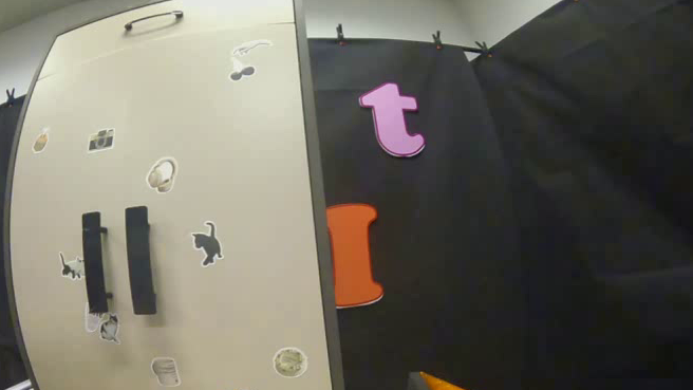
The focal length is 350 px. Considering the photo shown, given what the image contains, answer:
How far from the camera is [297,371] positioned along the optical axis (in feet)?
1.337

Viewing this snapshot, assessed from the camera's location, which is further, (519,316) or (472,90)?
(472,90)

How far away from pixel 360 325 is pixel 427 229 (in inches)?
15.73

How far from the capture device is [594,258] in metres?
0.809

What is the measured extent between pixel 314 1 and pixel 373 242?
1.738 metres

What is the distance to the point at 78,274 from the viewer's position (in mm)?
376

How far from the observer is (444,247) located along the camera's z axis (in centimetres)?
105.0

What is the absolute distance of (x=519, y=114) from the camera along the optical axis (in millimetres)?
1098

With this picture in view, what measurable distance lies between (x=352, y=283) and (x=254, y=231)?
1.977 feet

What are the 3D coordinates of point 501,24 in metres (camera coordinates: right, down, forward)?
(0.945, -1.207, 1.672)

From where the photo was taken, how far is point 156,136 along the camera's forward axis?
1.476 feet

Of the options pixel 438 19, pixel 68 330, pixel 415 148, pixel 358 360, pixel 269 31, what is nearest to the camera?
pixel 68 330

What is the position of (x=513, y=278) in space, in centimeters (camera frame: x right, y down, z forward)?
(60.2, 31.3, 106.4)

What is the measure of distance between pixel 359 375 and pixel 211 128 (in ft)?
3.063

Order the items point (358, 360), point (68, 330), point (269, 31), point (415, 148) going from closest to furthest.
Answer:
point (68, 330), point (269, 31), point (358, 360), point (415, 148)

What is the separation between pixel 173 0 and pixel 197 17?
10.5 cm

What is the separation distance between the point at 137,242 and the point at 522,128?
3.957 feet

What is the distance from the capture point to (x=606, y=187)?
776 mm

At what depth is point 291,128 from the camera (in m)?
0.490

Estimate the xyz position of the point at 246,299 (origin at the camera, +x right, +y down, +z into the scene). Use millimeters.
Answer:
(-133, 157, 417)

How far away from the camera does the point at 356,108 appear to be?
43.81 inches

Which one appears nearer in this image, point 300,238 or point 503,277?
point 300,238

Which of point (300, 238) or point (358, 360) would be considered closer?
point (300, 238)
